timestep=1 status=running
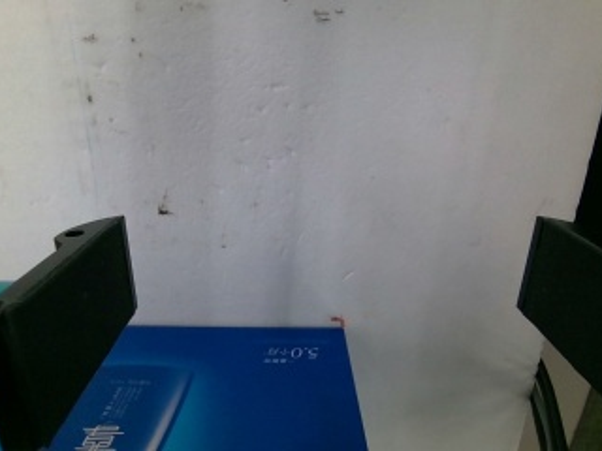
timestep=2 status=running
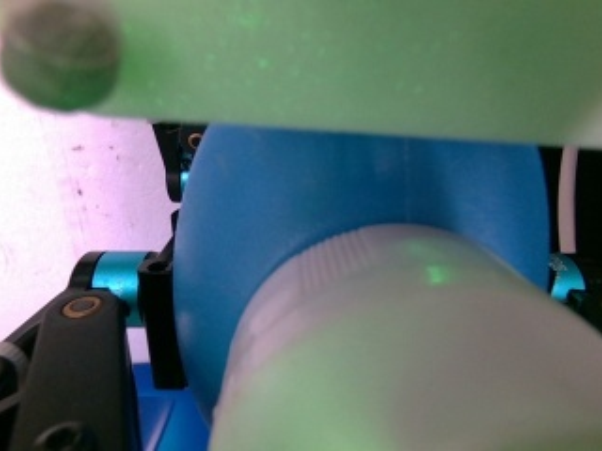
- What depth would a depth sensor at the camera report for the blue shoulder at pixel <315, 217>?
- 8.0cm
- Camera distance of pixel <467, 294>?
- 6.3cm
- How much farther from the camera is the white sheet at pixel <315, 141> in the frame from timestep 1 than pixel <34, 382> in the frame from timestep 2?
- 17.0cm
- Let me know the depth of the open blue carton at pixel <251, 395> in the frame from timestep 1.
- 21.1cm
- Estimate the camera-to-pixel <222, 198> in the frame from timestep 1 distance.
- 24.3cm
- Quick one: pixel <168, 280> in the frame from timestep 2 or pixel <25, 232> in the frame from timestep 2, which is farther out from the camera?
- pixel <25, 232> in the frame from timestep 2
